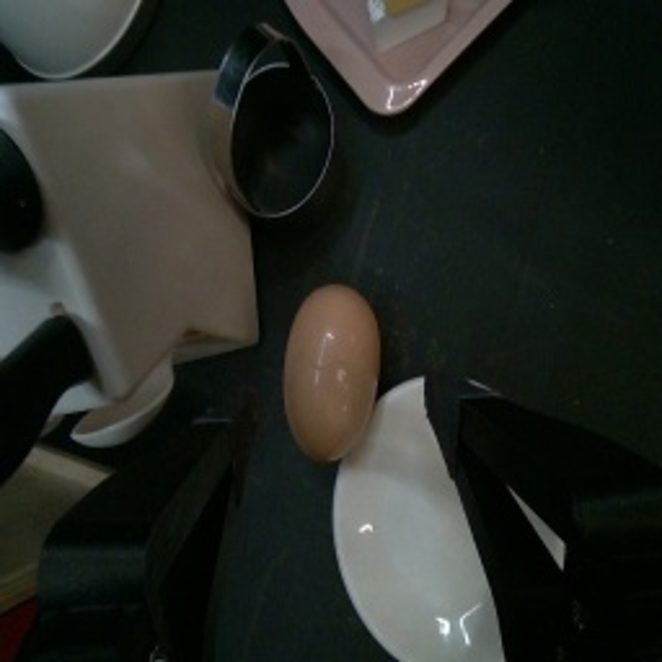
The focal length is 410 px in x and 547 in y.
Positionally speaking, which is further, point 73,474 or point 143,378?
point 73,474

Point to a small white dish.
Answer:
[427,523]

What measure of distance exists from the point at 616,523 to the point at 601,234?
0.169m

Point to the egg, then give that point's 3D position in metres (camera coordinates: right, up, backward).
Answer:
(332, 371), at (0.000, -0.013, -0.183)

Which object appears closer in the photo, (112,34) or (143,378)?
(143,378)

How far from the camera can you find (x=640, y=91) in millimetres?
204

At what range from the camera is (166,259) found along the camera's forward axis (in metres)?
0.157

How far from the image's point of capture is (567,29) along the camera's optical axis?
0.216m

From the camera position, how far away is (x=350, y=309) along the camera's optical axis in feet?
0.629

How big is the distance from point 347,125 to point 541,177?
0.362 ft

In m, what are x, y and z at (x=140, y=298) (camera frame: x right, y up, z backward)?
(-0.067, 0.009, -0.140)

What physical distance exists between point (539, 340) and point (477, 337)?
1.20 inches

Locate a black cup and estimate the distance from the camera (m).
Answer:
(270, 125), 0.249 m

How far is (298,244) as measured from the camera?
0.242 meters

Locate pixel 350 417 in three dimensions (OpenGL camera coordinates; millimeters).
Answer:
(8, -28, -183)

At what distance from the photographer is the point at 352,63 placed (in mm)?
239

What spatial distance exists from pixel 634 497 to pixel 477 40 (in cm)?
21.6

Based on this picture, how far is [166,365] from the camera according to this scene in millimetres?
153

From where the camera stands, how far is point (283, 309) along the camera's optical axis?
23.9 cm
